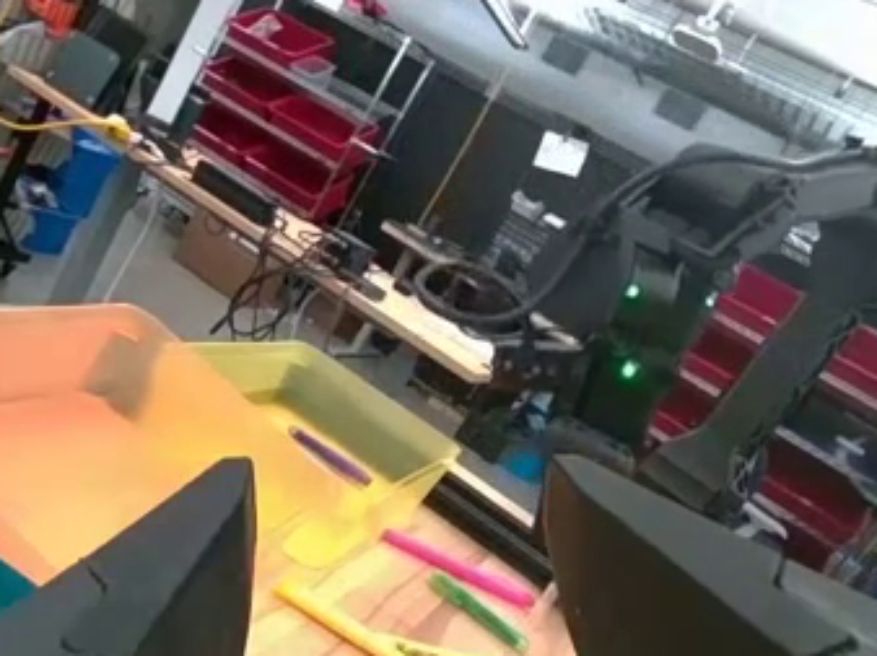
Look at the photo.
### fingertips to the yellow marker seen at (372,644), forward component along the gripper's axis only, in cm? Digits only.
31.1

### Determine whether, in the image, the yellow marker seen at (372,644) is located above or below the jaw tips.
below

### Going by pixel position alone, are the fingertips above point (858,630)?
yes

